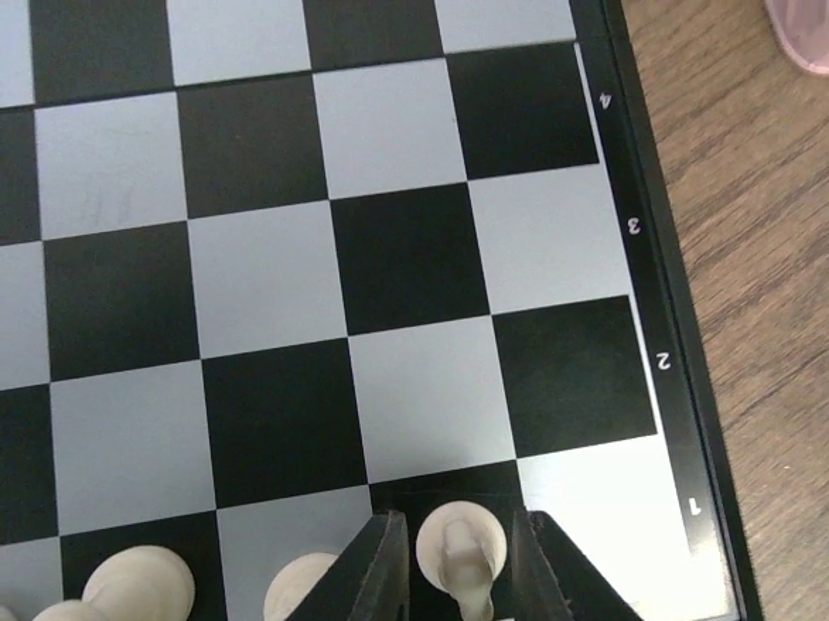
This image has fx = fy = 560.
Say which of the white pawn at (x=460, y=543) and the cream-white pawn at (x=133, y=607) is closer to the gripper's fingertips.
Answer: the white pawn
